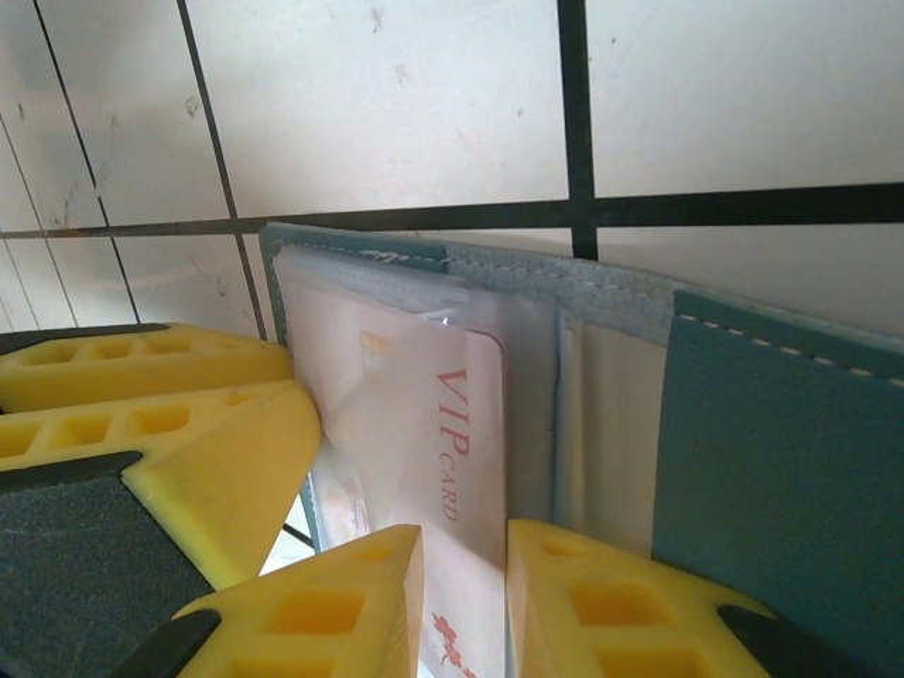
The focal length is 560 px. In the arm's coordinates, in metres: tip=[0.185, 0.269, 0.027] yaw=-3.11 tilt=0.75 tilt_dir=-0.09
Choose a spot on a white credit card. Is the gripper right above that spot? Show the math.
White credit card: pixel (459, 439)
Going straight down, the gripper lands at: (472, 543)
Offset right in the picture ≈ -0.002 m
Offset up in the picture ≈ 0.019 m
Picture right, in the arm's axes = (cos(yaw), sin(yaw)) = (cos(-3.11), sin(-3.11)) = (-1.000, -0.032)
Picture up, in the arm's axes = (-sin(yaw), cos(yaw)) = (0.032, -1.000)
Move = offset right × picture right + offset up × picture up = -0.002 × (-1.000, -0.032) + 0.019 × (0.032, -1.000) = (0.003, -0.019) m
Target = tip + move = (0.185, 0.269) + (0.003, -0.019) = (0.188, 0.250) m
Distance to move = √(0.003² + (-0.019)²) = 0.019 m
Lined up (within 0.02 m)? 0.019 < 0.02, so yes
